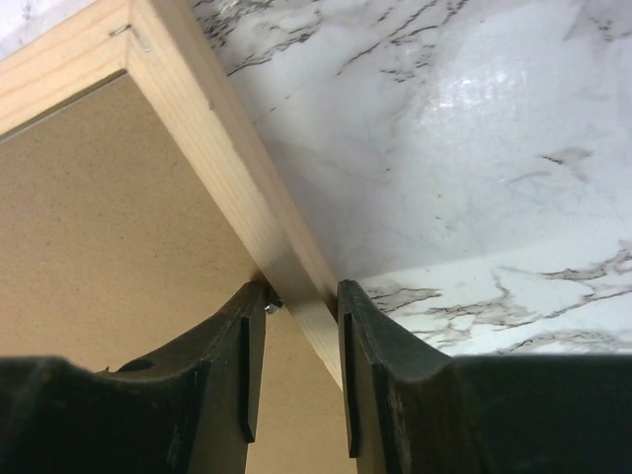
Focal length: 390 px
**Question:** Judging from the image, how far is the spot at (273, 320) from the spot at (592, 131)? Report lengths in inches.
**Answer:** Around 5.2 inches.

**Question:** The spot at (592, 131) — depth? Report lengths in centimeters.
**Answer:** 11.5 centimeters, roughly.

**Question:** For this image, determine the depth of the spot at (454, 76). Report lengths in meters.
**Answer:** About 0.109 meters from the camera.

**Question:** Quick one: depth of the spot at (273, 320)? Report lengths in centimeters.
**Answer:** Roughly 16.4 centimeters.

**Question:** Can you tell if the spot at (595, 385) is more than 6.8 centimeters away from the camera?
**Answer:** No

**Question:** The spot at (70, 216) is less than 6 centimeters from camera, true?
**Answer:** No

